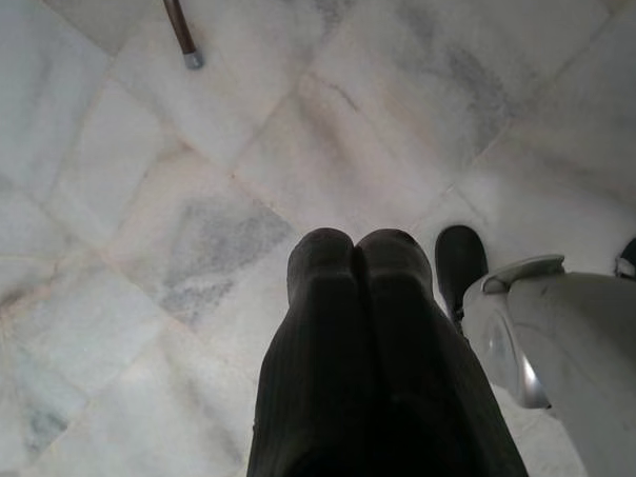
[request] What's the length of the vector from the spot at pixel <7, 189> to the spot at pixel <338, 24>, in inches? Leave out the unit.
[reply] 25.0
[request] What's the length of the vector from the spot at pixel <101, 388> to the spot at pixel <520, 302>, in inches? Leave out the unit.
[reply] 29.5
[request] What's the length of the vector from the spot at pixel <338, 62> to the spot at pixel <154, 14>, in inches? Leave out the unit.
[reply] 12.2
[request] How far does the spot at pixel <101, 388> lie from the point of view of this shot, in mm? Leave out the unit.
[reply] 760
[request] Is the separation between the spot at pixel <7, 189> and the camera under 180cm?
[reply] Yes.
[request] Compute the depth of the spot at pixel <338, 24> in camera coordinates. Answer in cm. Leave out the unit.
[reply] 62.8
